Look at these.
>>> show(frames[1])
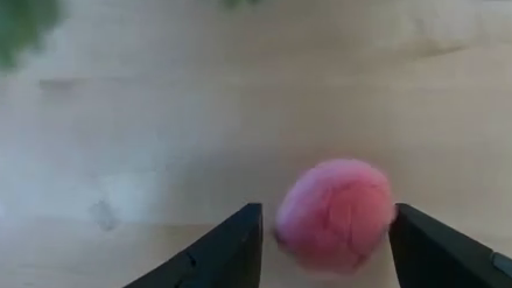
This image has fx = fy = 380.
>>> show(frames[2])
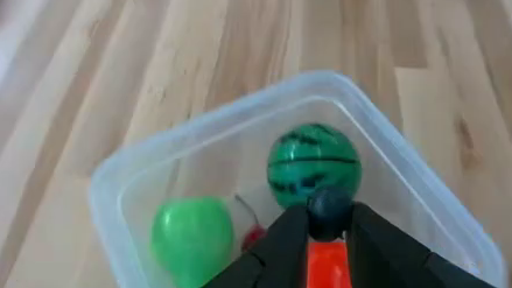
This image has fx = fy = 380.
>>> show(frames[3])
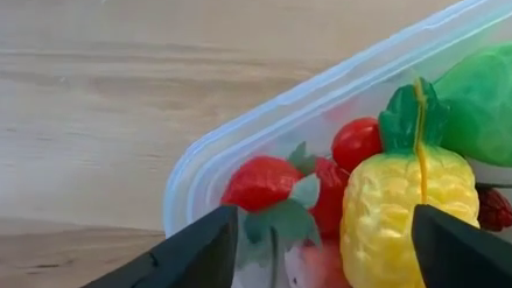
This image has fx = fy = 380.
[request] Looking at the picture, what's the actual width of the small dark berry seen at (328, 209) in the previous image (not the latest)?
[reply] 1.1 centimetres.
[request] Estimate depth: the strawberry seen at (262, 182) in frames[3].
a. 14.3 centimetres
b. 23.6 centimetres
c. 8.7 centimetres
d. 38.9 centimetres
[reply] a
